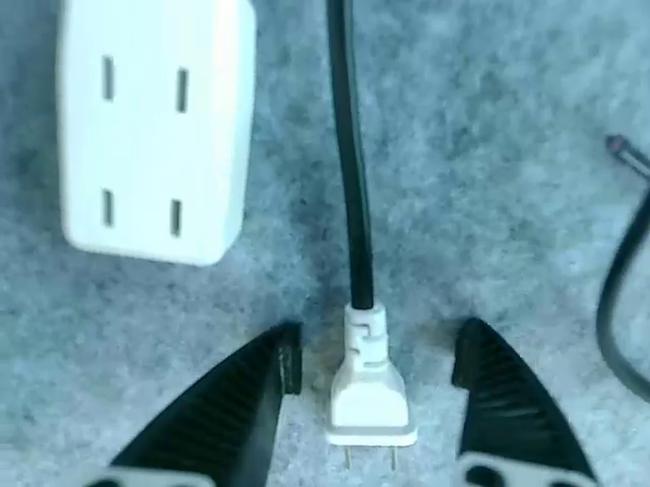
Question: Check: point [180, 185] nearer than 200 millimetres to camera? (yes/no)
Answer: Yes

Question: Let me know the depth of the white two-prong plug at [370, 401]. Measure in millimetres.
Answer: About 114 millimetres

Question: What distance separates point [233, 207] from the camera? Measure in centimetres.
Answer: About 9.1 centimetres

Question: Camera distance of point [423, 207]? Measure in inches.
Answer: About 4.0 inches

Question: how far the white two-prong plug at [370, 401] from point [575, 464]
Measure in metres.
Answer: About 0.049 metres

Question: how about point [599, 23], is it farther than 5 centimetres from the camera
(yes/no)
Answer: Yes

